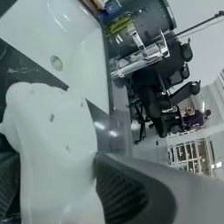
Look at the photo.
Please tell me the depth of point x=41, y=65 as seen from the camera. Answer in cm. Digits only.

16.8

Please tell me the depth of point x=81, y=162 as seen from the camera. Answer in cm. Digits only.

10.0

Please tell me the depth of point x=149, y=14 as seen from the camera. Answer in cm. Digits only.

127.0

Please tell me the depth of point x=87, y=10 as seen from the camera. Answer in cm. Digits only.

47.3

